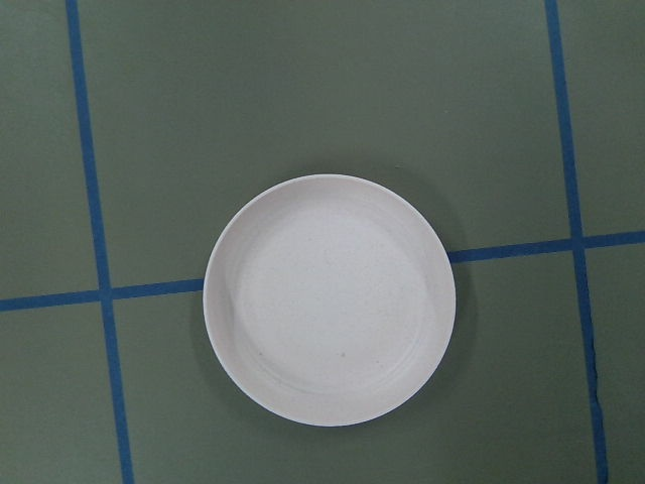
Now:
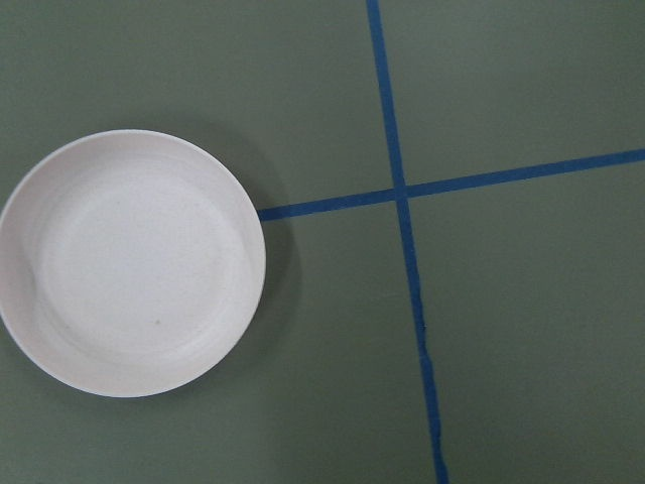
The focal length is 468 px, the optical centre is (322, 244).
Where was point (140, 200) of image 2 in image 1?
[332, 239]
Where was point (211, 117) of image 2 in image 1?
[399, 164]
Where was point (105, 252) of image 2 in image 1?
[297, 286]
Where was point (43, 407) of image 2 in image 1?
[231, 427]
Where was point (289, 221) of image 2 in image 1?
[468, 265]
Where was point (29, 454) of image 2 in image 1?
[215, 469]
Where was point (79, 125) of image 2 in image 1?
[277, 167]
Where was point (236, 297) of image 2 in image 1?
[419, 336]
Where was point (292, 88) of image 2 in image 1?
[477, 138]
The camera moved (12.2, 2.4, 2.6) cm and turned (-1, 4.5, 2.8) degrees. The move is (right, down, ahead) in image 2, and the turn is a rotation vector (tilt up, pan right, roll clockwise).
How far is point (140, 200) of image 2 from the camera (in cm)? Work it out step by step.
Same point in image 1: (332, 239)
Lens distortion: small
Corrected for the turn = (332, 239) rotated by (1, -4.5, -2.8) degrees = (295, 231)
Parallax in x = 295 - 140 = 155 px
Pixels from centre = 295 - 322 = -27 px
Depth = (focal length * move right - pixels from centre * move ahead) / parallax = (468 * 12.2 - (-27) * 2.6) / 155 = (5709.6 - (-70.2)) / 155 = 5779.8 / 155 = 37.3 cm
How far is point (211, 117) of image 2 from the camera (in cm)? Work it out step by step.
Same point in image 1: (399, 164)
Lens distortion: small
Corrected for the turn = (399, 164) rotated by (1, -4.5, -2.8) degrees = (358, 154)
Parallax in x = 358 - 211 = 147 px
Pixels from centre = 358 - 322 = 36 px
Depth = (focal length * move right - pixels from centre * move ahead) / parallax = (468 * 12.2 - 36 * 2.6) / 147 = (5709.6 - 93.6) / 147 = 5616 / 147 = 38.2 cm
